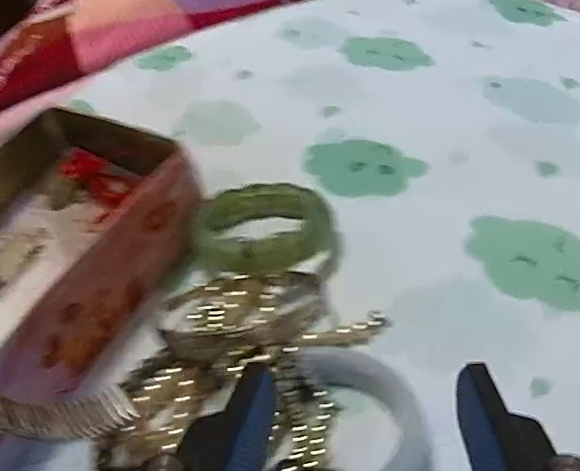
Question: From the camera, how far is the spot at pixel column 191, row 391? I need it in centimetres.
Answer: Estimated at 17.7 centimetres.

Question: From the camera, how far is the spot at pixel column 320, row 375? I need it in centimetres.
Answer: Estimated at 17.6 centimetres.

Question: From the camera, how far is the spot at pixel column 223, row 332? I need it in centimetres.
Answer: Estimated at 18.2 centimetres.

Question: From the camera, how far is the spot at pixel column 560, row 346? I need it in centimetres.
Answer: Estimated at 16.1 centimetres.

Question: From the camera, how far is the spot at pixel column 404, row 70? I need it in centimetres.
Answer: Estimated at 30.6 centimetres.

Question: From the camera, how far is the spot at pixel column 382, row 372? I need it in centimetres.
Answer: Estimated at 16.5 centimetres.

